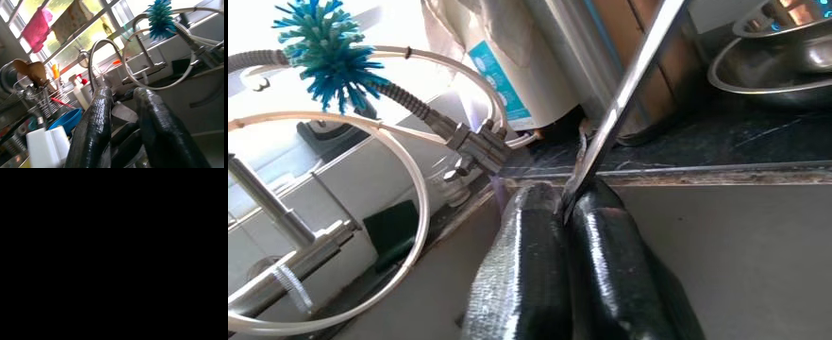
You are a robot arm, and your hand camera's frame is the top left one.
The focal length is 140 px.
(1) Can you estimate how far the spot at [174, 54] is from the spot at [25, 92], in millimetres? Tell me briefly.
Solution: Somewhere around 678 mm.
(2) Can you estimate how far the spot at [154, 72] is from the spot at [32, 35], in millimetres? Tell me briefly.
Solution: Somewhere around 709 mm.
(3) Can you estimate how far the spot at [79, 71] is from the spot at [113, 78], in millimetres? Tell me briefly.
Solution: Somewhere around 208 mm.
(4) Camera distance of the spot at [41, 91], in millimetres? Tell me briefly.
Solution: 695 mm, roughly.
